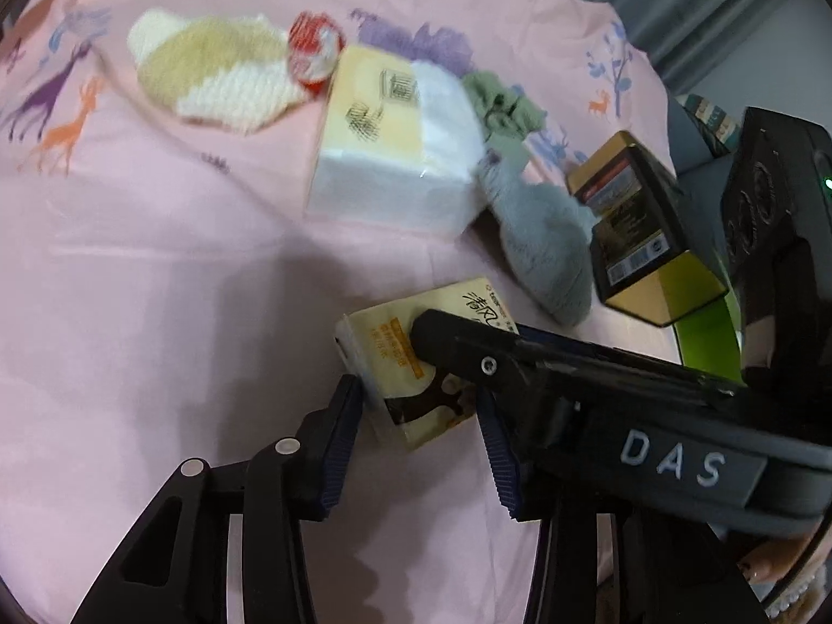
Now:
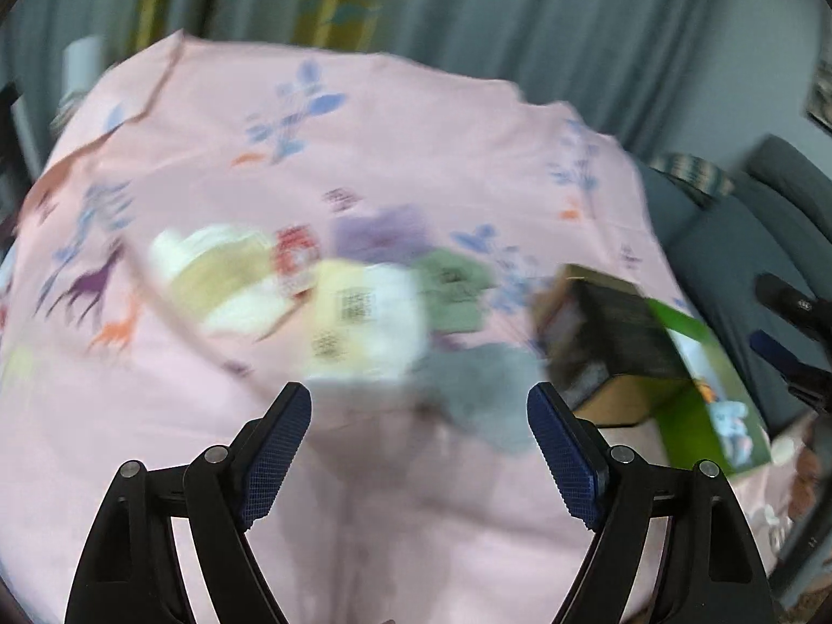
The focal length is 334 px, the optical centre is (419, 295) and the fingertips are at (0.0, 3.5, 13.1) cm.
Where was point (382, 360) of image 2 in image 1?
[436, 149]
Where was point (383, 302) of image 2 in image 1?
[430, 94]
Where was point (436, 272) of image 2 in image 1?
[479, 96]
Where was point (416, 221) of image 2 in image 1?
[455, 46]
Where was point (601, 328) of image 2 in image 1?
[658, 197]
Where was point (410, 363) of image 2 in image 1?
[469, 163]
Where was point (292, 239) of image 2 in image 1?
[316, 20]
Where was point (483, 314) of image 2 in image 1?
[528, 157]
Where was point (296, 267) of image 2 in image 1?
[320, 46]
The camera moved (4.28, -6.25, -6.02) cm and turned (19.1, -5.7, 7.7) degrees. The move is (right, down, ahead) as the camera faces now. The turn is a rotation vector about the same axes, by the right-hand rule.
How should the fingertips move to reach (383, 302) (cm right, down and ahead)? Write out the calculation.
In image 1: (430, 94)
Lens distortion: too large to triangulate
Estimated depth ≈ 26.1 cm
Right of the camera = (x - centre x) × depth / focal length = (383 - 419) × 26.1 / 334 = -2.8 cm
Down from the camera = (y - centre y) × depth / focal length = (302 - 295) × 26.1 / 334 = 0.5 cm
From the fingertips = (right, down, depth) - fingertips = (-2.8, 0.5, 26.1) - (0.0, 3.5, 13.1) = (-2.8, -3.0, 13.0) cm
Between the fingers? no
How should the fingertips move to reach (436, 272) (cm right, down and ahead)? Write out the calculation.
In image 1: (479, 96)
Lens distortion: too large to triangulate
Estimated depth ≈ 33.2 cm
Right of the camera = (x - centre x) × depth / focal length = (436 - 419) × 33.2 / 334 = 1.7 cm
Down from the camera = (y - centre y) × depth / focal length = (272 - 295) × 33.2 / 334 = -2.3 cm
From the fingertips = (right, down, depth) - fingertips = (1.7, -2.3, 33.2) - (0.0, 3.5, 13.1) = (1.7, -5.8, 20.1) cm
Between the fingers? no
